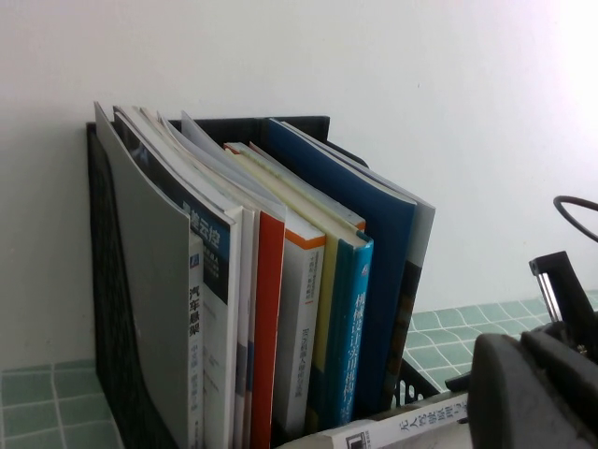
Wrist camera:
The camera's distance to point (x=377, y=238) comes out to 16.9 inches.
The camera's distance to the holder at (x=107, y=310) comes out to 21.0 inches.
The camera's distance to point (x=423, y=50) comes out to 25.5 inches.
